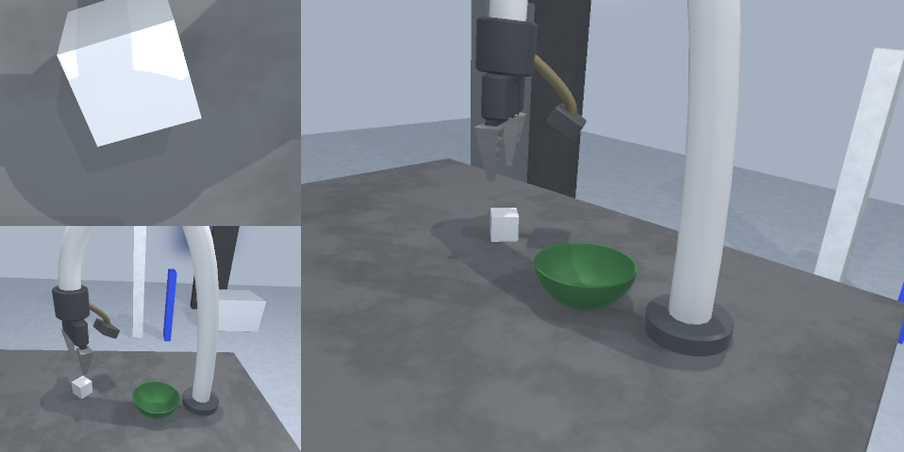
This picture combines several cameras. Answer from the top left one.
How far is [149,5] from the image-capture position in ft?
0.454

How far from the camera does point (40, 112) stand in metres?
0.179

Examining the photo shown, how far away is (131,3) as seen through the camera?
14.5cm

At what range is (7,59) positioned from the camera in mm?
165

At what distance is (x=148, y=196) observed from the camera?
20.9 centimetres

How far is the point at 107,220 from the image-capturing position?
0.708ft

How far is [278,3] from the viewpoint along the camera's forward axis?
161 millimetres

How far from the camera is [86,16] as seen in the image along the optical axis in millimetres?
147

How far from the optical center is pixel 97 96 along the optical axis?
13.6cm

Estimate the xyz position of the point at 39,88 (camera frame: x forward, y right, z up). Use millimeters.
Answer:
(173, -44, 10)
